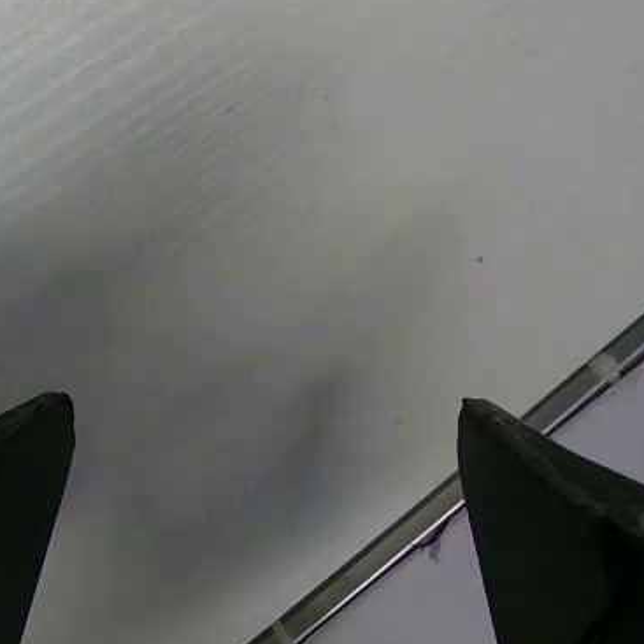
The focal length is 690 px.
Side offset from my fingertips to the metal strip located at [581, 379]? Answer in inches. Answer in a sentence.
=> For the fingers to line up with the metal strip located at [581, 379], the hand should shift 4.6 inches to the right.
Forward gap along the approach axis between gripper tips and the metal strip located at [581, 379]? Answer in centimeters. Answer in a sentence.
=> Along where the gripper points, the separation between its tips and the metal strip located at [581, 379] is 7.0 centimeters.
